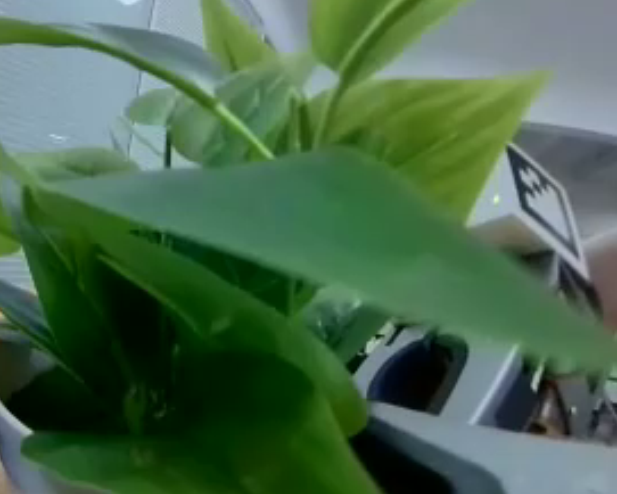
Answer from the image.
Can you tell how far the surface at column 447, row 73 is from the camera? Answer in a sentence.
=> Measured from the camera, the surface at column 447, row 73 is 2.956 m away.
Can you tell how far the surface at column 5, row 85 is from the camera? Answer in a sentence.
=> Measured from the camera, the surface at column 5, row 85 is 0.582 m away.
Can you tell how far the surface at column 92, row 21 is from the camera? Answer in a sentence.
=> Measured from the camera, the surface at column 92, row 21 is 0.818 m away.
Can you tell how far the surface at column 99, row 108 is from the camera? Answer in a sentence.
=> Measured from the camera, the surface at column 99, row 108 is 0.915 m away.
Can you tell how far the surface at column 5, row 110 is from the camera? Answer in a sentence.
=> Measured from the camera, the surface at column 5, row 110 is 0.596 m away.
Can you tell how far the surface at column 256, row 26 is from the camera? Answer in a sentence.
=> Measured from the camera, the surface at column 256, row 26 is 2.095 m away.
